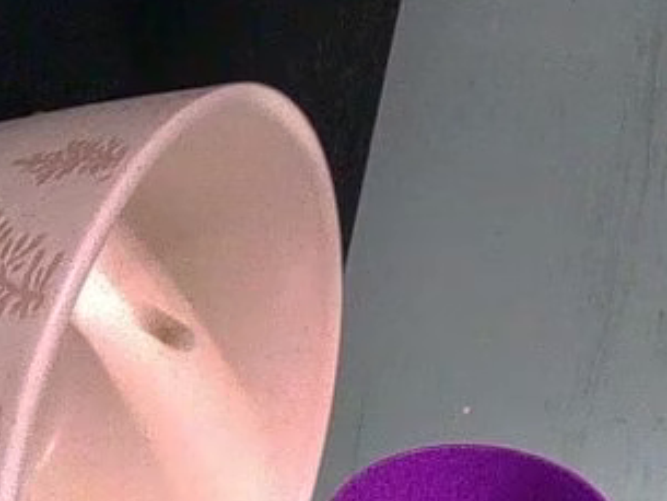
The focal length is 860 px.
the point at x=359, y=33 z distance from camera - 45.9cm.
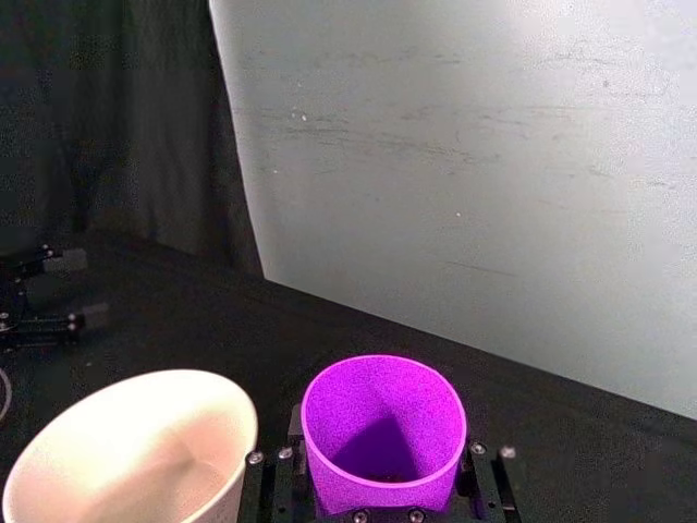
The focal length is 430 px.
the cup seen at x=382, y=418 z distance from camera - 16.5cm.
